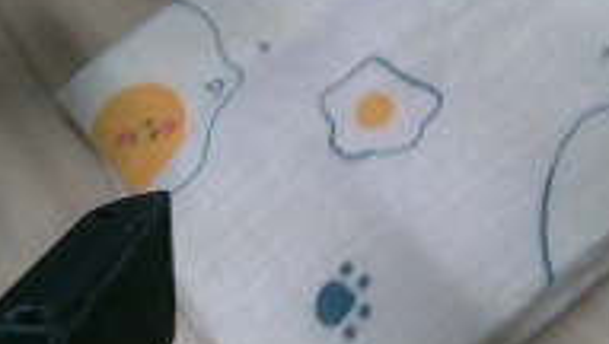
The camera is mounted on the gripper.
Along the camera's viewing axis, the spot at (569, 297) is 15.1cm out.
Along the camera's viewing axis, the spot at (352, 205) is 17.0cm out.
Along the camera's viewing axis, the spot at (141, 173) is 20.1cm out.
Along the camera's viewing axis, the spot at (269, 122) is 18.8cm out.
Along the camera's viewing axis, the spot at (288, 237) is 17.3cm out.
